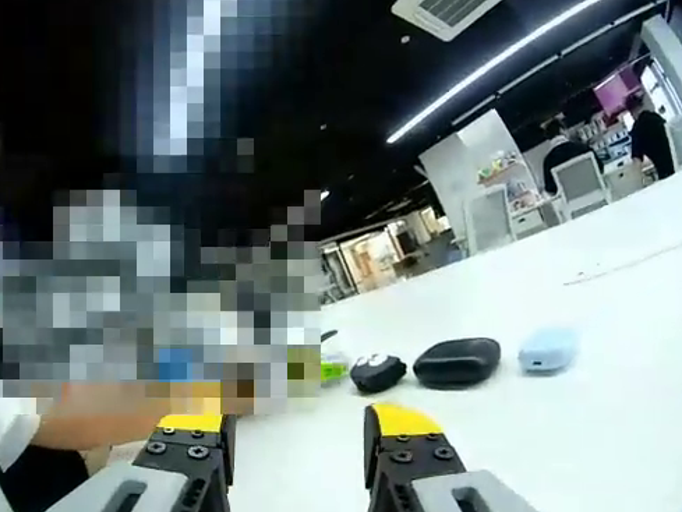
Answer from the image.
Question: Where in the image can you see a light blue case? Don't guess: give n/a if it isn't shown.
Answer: (546, 349)

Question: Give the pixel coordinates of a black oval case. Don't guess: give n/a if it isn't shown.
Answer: (458, 360)

